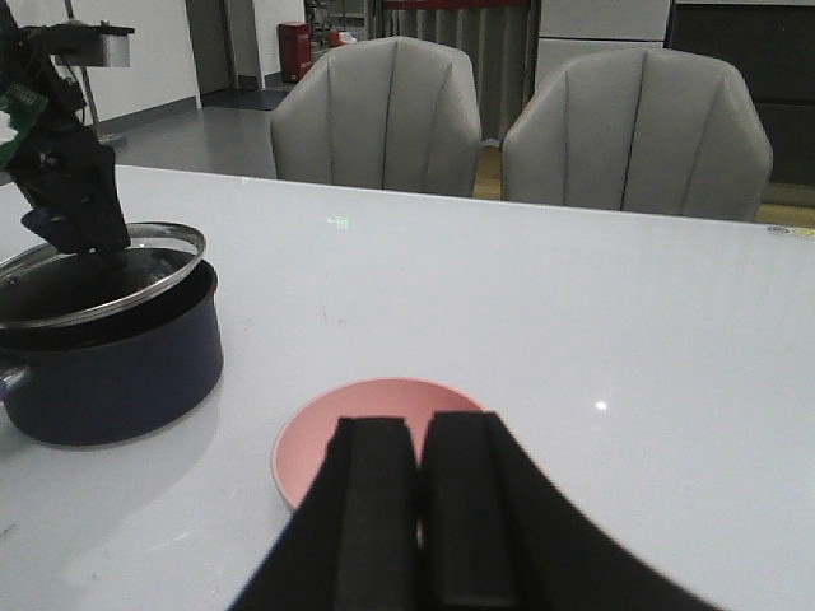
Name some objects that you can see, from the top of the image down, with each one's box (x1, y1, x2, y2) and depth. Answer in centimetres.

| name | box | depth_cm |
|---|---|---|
| gray chair | [270, 37, 480, 196] | 141.3 |
| gray chair | [503, 48, 772, 220] | 122.7 |
| pink plate | [271, 378, 483, 508] | 38.5 |

